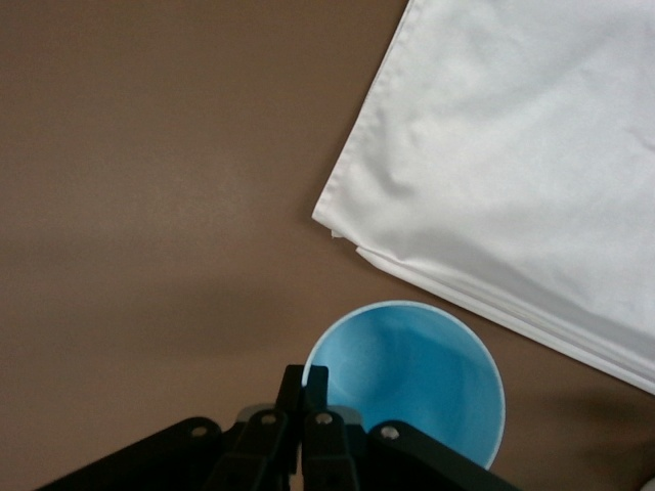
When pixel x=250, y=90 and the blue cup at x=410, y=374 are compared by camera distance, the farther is pixel x=250, y=90.
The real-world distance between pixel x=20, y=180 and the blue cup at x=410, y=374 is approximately sixteen inches.
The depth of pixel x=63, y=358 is fifteen inches.
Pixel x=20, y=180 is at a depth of fifteen inches.
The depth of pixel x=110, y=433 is sixteen inches.
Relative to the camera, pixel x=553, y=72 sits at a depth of fourteen inches.
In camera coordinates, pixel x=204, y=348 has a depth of fifteen inches.
